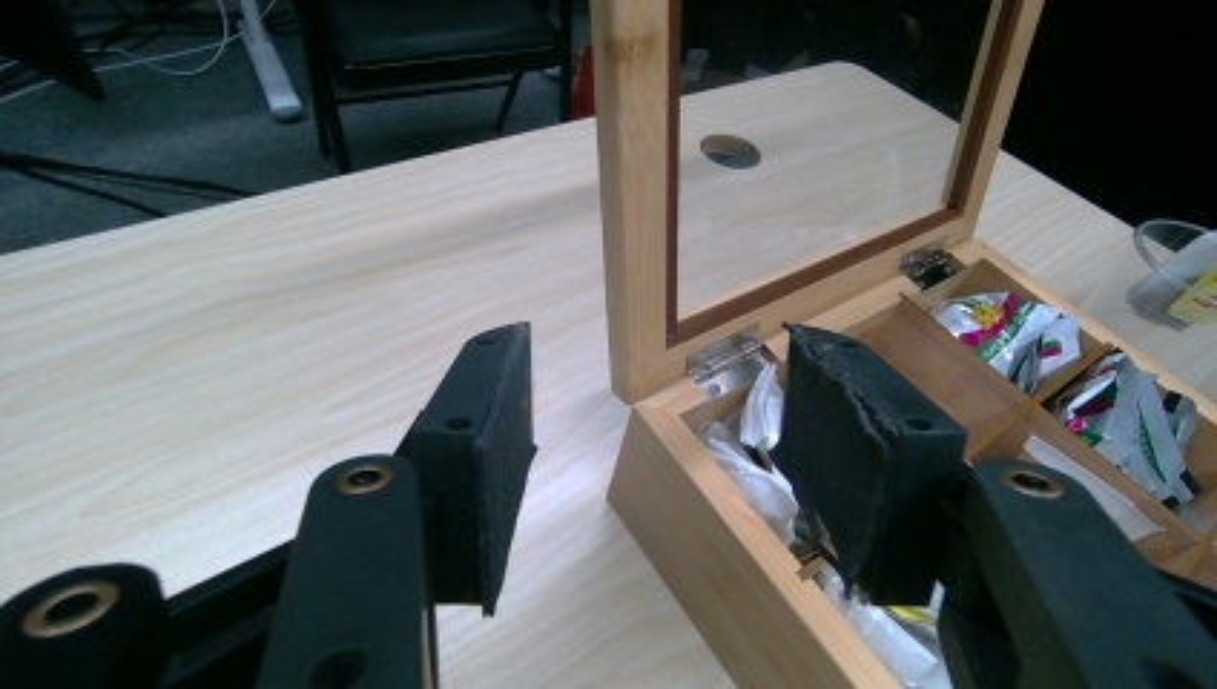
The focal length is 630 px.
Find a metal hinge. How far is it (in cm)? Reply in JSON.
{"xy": [727, 363], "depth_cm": 25.0}
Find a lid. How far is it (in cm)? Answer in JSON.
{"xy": [785, 179], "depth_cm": 23.6}
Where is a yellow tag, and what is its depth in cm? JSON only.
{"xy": [1192, 308], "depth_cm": 29.6}
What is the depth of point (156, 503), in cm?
25.8
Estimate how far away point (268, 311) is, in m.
0.332
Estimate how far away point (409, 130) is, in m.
1.561
